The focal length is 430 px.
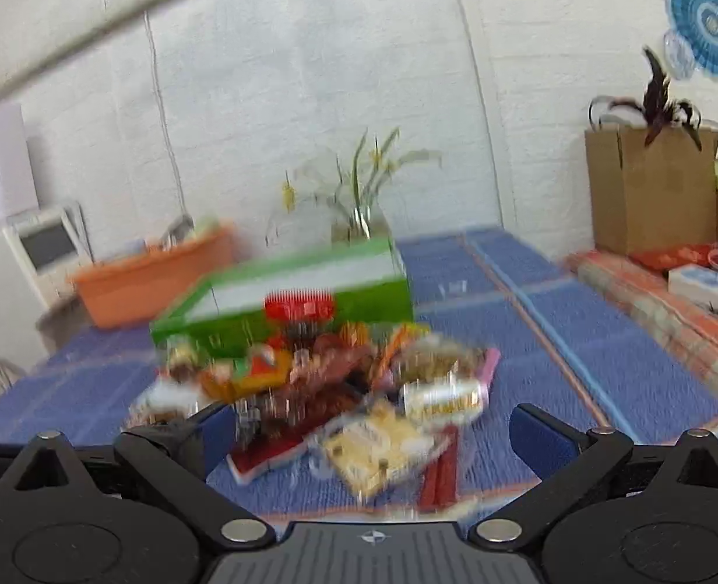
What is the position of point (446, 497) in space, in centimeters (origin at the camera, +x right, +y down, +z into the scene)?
(4.8, 11.5, 22.0)

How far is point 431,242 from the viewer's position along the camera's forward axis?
0.82 m

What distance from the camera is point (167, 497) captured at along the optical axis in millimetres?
61

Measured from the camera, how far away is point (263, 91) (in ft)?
2.65

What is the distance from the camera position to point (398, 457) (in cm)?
24.5

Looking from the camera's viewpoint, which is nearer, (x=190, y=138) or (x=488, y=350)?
(x=488, y=350)

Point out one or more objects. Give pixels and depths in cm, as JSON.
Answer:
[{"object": "biscuit packet", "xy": [373, 447], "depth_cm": 26.1}]

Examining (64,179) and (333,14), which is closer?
(333,14)

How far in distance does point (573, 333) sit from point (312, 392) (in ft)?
0.81

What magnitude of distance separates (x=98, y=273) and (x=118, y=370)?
22.5 cm

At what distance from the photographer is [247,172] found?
0.86 meters

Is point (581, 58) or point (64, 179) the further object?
point (64, 179)

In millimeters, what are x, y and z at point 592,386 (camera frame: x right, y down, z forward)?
(176, 71, 290)

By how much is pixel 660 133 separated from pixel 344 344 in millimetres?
723

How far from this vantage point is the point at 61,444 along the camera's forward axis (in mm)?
71

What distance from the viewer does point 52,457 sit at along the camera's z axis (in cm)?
6.8

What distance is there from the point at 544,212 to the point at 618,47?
0.43m

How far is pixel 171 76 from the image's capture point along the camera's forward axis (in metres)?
0.80
